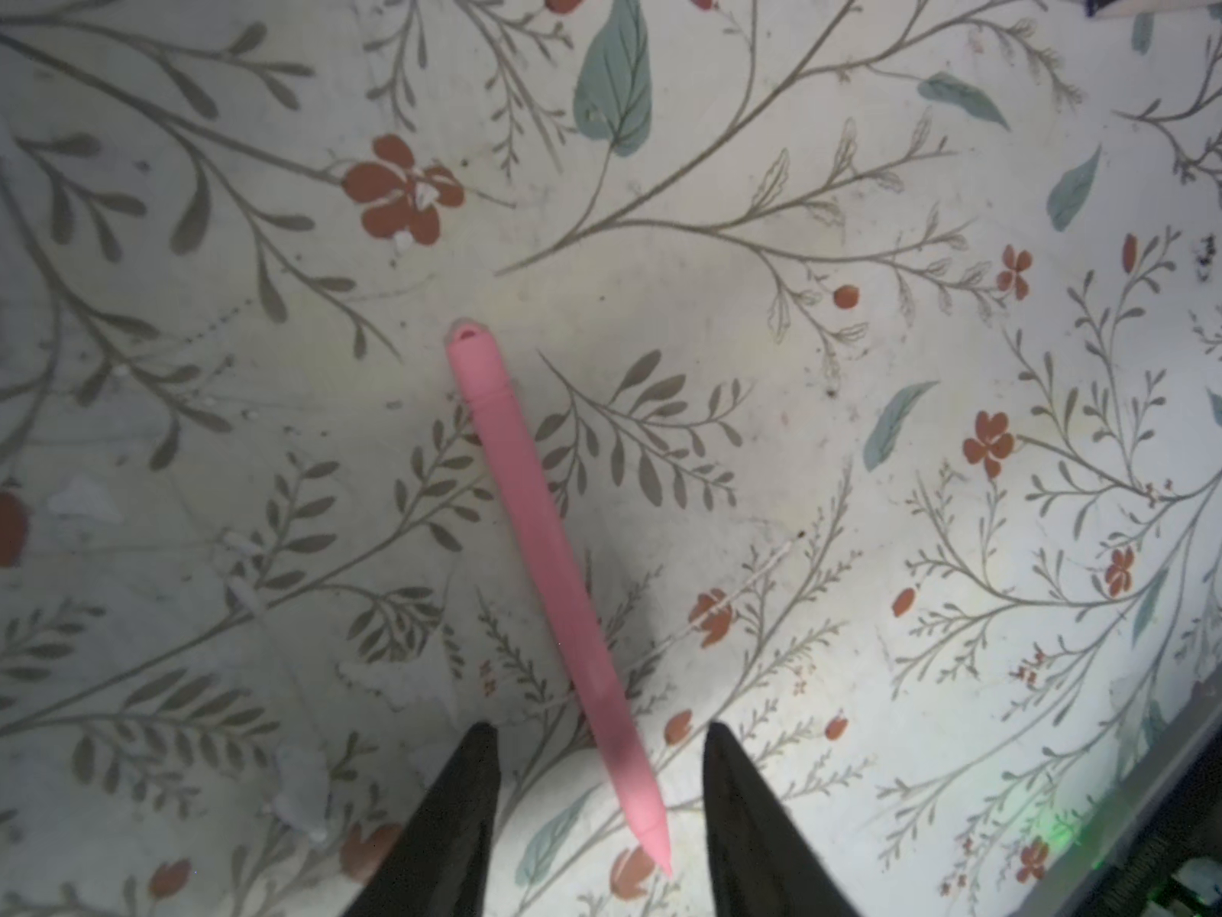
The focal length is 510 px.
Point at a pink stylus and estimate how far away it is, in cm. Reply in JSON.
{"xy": [476, 361], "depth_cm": 9.6}
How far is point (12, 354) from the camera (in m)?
0.08
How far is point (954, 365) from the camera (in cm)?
13.9
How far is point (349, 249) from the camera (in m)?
0.09
